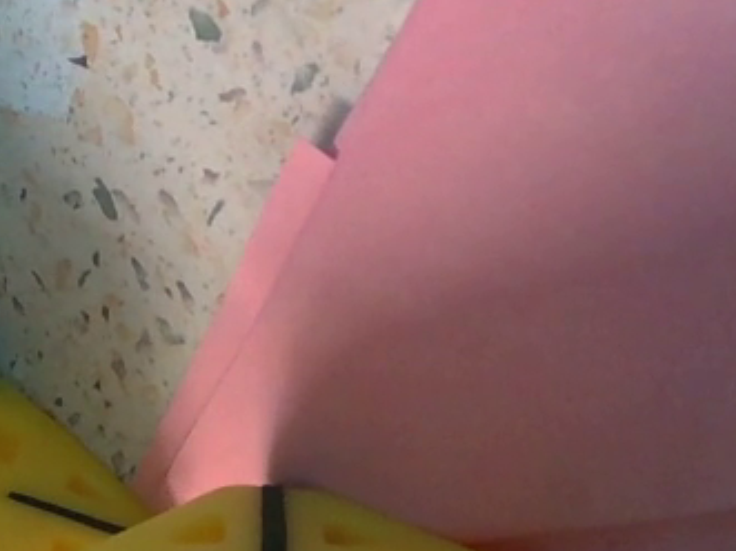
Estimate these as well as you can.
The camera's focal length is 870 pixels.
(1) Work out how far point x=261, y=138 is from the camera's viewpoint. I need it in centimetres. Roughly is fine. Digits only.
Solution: 8
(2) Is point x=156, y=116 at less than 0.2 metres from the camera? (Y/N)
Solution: Y
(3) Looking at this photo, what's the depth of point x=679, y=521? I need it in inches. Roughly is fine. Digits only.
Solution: 3
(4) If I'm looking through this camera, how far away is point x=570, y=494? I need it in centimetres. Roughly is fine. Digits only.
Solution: 7
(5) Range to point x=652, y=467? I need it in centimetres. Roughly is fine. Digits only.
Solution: 7
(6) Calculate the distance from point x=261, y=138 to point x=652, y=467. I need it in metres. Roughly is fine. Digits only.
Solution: 0.04
